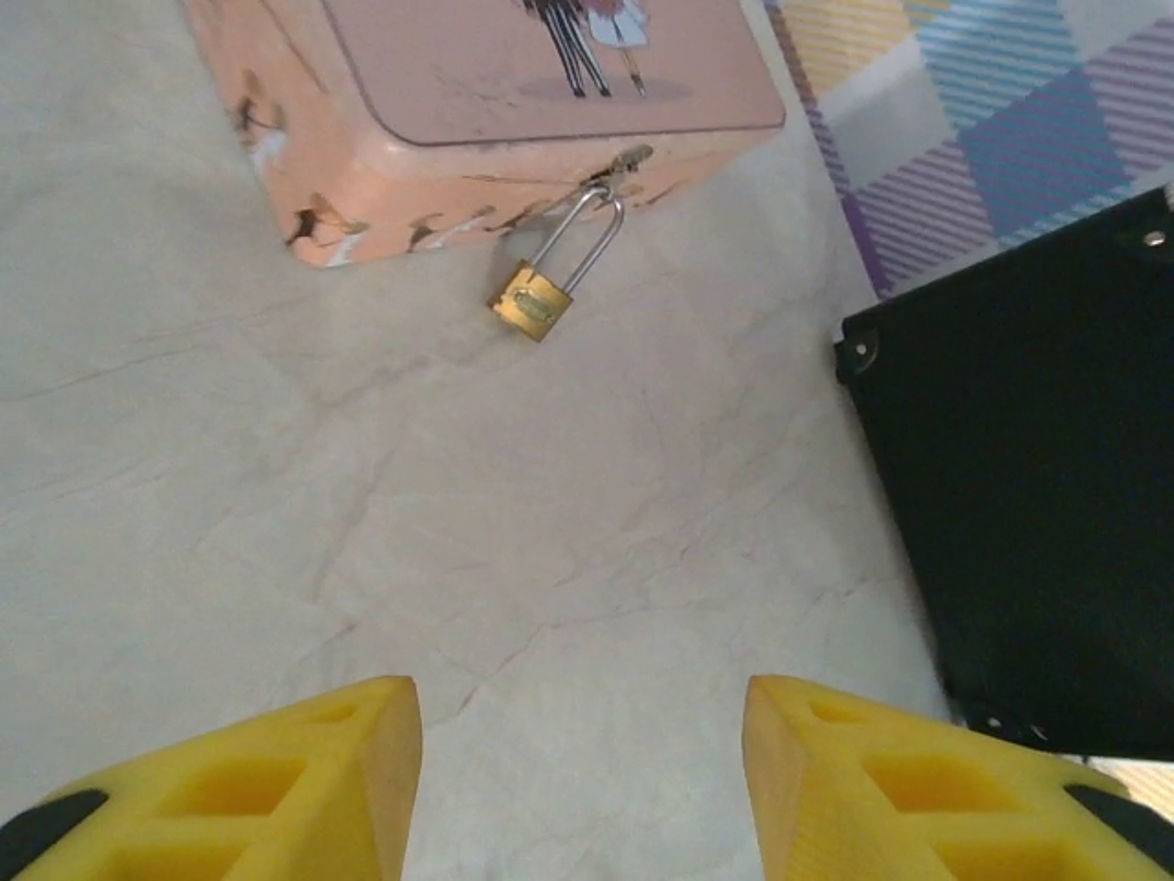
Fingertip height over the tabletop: 177 millimetres
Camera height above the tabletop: 256 millimetres
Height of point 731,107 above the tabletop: 86 millimetres
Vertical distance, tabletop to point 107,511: 0 millimetres
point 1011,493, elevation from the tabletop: 87 millimetres
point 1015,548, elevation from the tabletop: 78 millimetres
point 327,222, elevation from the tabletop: 30 millimetres
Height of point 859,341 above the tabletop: 31 millimetres
